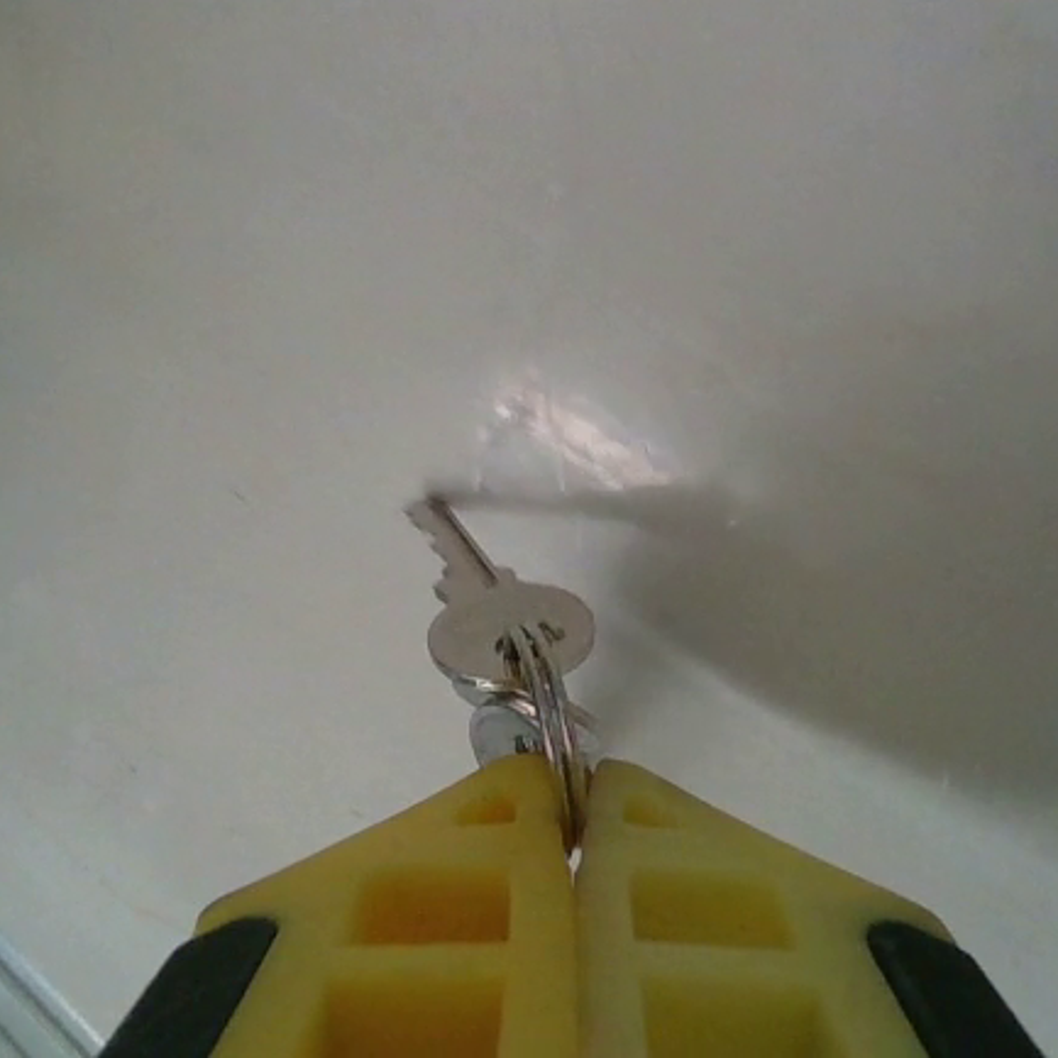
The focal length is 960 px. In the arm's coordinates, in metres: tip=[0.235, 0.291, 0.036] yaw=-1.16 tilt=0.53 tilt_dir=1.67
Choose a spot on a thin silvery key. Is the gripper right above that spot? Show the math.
Thin silvery key: at (507, 619)
Where the gripper would land: (673, 700)
Error right in the picture ≈ -0.015 m
Error up in the picture ≈ 0.012 m
Picture right, in the arm's axes = (cos(yaw), sin(yaw)) = (cos(-1.16), sin(-1.16)) = (0.399, -0.917)
Picture up, in the arm's axes = (-sin(yaw), cos(yaw)) = (0.917, 0.399)
Move = error right × picture right + error up × picture up = -0.015 × (0.399, -0.917) + 0.012 × (0.917, 0.399) = (0.005, 0.019) m
Target = tip + move = (0.235, 0.291) + (0.005, 0.019) = (0.240, 0.310) m
Length of the move = √(0.005² + 0.019²) = 0.01965 m
Lined up (within 0.02 m)? 0.01965 < 0.02, so yes
